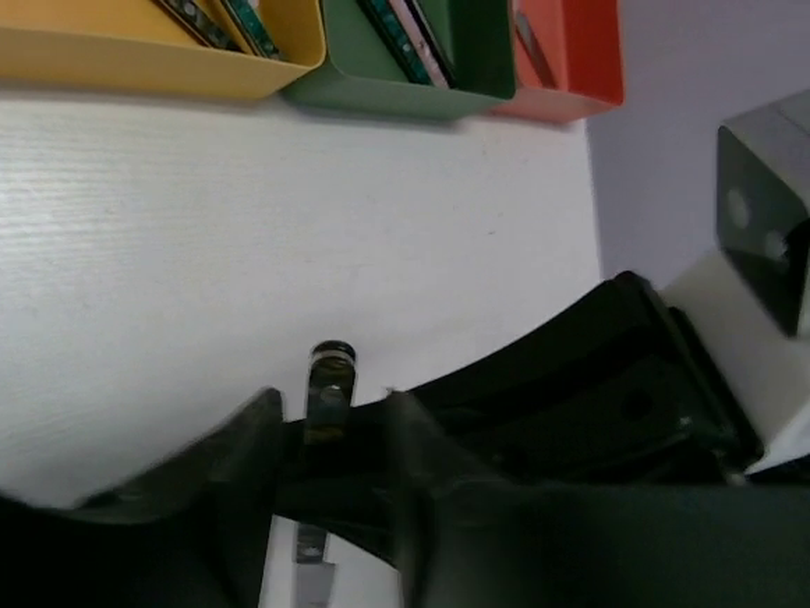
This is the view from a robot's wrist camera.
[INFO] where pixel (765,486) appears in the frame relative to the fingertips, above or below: below
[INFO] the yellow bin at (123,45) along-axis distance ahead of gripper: 170 mm
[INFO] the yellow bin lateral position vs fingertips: 98 mm left
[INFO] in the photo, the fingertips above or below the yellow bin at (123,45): below
